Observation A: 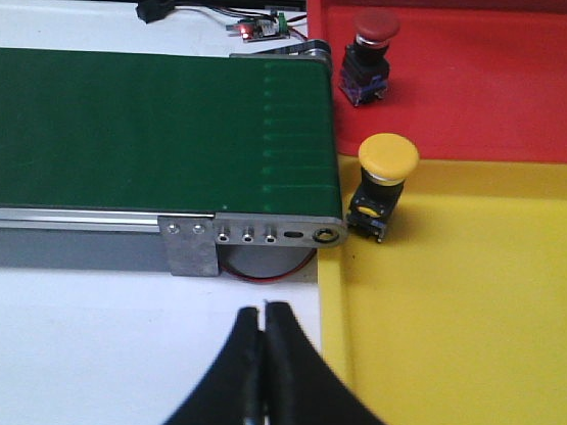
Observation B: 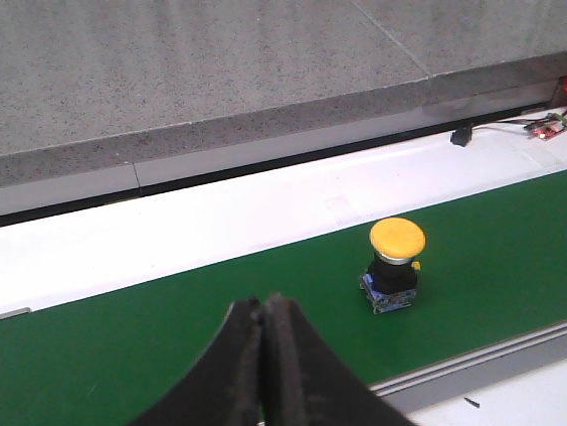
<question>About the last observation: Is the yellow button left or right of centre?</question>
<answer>right</answer>
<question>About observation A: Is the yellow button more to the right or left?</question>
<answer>right</answer>
